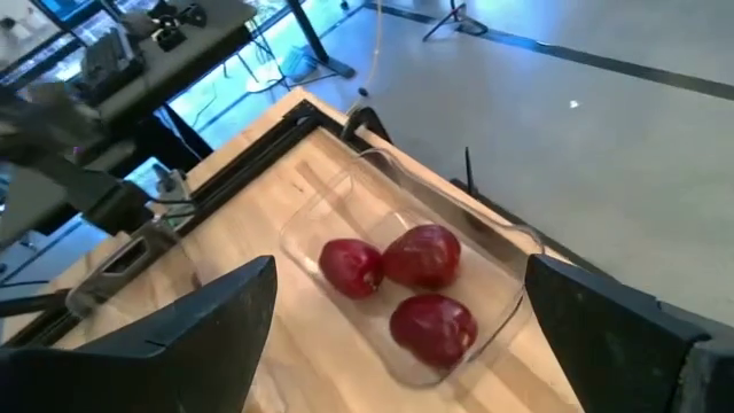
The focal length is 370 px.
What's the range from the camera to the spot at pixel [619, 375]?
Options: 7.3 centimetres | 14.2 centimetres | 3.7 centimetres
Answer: 7.3 centimetres
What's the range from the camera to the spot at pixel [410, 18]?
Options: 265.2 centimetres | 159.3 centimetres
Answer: 265.2 centimetres
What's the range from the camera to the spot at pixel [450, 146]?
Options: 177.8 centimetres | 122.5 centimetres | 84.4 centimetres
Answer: 177.8 centimetres
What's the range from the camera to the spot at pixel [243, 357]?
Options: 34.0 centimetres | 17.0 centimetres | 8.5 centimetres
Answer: 8.5 centimetres
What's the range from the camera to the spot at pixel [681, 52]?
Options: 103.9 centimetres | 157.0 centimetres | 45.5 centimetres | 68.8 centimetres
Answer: 157.0 centimetres
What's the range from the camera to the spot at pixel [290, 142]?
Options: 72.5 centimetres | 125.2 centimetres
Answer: 72.5 centimetres
